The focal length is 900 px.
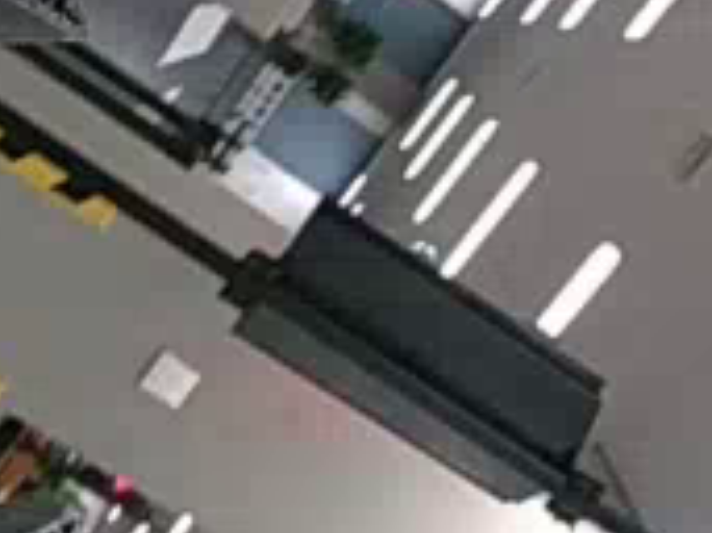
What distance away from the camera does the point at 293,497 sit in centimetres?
237.7

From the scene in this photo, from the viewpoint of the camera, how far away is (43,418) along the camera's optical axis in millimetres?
2321

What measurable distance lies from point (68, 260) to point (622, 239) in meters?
2.628

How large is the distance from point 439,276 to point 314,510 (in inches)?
38.40

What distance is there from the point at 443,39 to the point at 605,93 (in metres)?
3.421

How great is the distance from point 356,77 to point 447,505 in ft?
22.049

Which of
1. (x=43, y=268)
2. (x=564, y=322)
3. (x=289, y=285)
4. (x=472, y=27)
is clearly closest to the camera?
(x=289, y=285)

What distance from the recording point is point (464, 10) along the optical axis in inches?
336.81

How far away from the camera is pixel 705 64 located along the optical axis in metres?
4.399

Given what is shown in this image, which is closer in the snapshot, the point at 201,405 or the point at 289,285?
the point at 289,285

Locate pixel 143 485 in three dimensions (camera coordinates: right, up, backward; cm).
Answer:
(-54.7, -56.8, -236.4)

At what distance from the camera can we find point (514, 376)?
5.555ft

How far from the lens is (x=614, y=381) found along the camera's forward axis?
336.2 cm

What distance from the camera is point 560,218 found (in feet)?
15.966

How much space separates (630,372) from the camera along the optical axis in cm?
328.1

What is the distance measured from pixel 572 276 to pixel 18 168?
2807 mm

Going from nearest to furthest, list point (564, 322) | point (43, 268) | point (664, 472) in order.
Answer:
point (43, 268), point (664, 472), point (564, 322)

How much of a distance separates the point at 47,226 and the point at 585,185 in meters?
3.301

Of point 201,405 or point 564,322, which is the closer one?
point 201,405

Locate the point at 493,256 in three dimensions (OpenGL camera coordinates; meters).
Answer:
(0.841, 0.063, -5.455)

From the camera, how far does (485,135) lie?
22.773 feet

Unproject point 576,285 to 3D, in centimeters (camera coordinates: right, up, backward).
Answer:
(102.3, -8.7, -412.6)

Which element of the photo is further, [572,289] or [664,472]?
[572,289]
